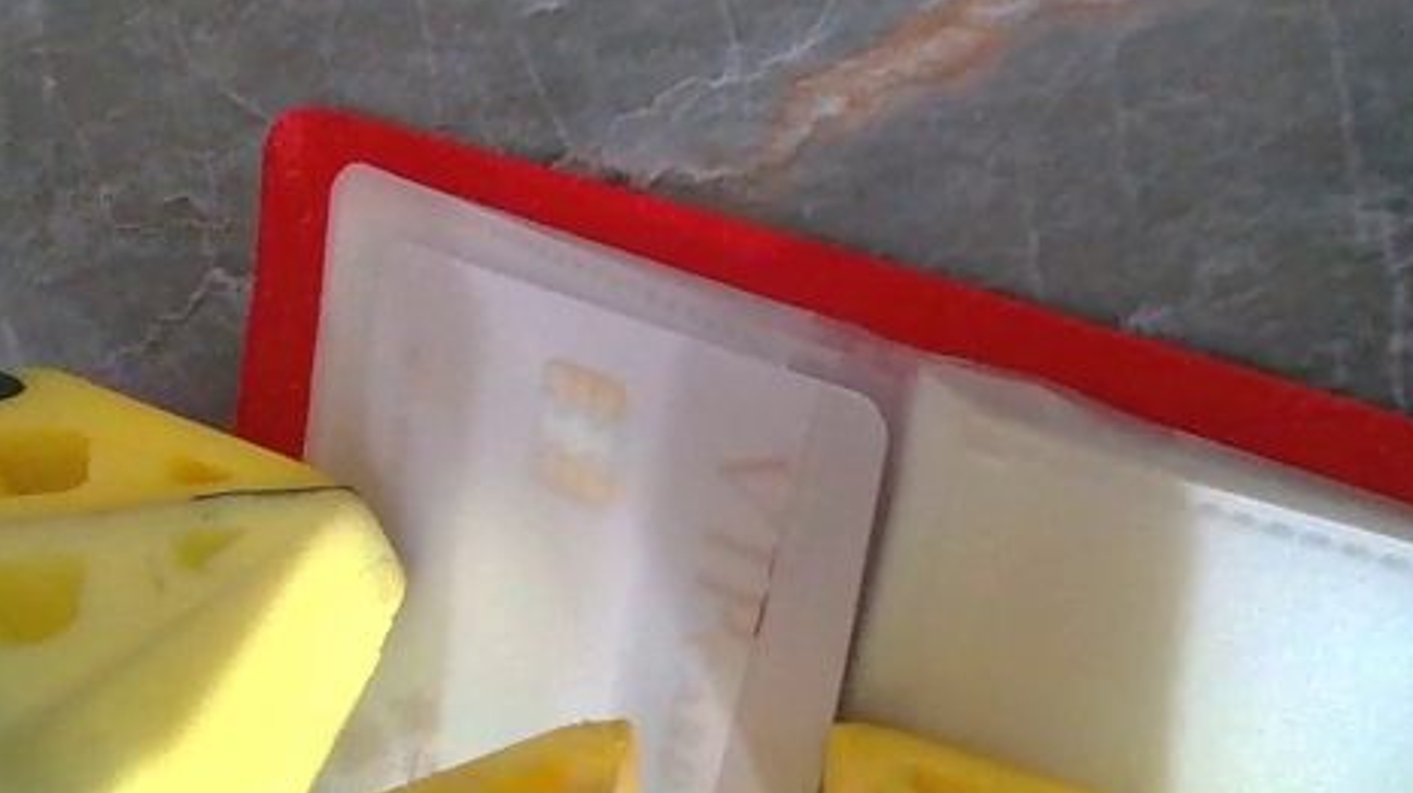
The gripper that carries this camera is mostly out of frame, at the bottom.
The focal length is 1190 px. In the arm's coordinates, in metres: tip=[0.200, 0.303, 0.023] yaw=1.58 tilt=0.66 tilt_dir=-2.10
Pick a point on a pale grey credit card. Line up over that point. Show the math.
Pale grey credit card: at (666, 527)
Spot straight below the gripper: (759, 762)
Gap right in the picture ≈ -0.009 m
Gap up in the picture ≈ 0.018 m
Picture right, in the arm's axes = (cos(yaw), sin(yaw)) = (cos(1.58), sin(1.58)) = (-0.009, 1.000)
Picture up, in the arm's axes = (-sin(yaw), cos(yaw)) = (-1.000, -0.009)
Move = gap right × picture right + gap up × picture up = -0.009 × (-0.009, 1.000) + 0.018 × (-1.000, -0.009) = (-0.018, -0.009) m
Target = tip + move = (0.200, 0.303) + (-0.018, -0.009) = (0.182, 0.294) m
Distance to move = √((-0.018)² + (-0.009)²) = 0.02012 m
Lined up before the move (within 0.02 m)? 0.02012 ≥ 0.02, so no
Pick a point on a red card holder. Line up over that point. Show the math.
Red card holder: at (1119, 387)
Spot straight below the gripper: (759, 762)
Gap right in the picture ≈ 0.026 m
Gap up in the picture ≈ 0.032 m
Picture right, in the arm's axes = (cos(yaw), sin(yaw)) = (cos(1.58), sin(1.58)) = (-0.009, 1.000)
Picture up, in the arm's axes = (-sin(yaw), cos(yaw)) = (-1.000, -0.009)
Move = gap right × picture right + gap up × picture up = 0.026 × (-0.009, 1.000) + 0.032 × (-1.000, -0.009) = (-0.032, 0.026) m
Target = tip + move = (0.200, 0.303) + (-0.032, 0.026) = (0.168, 0.329) m
Distance to move = √((-0.032)² + 0.026²) = 0.041 m
Lined up before the move (within 0.02 m)? 0.041 ≥ 0.02, so no
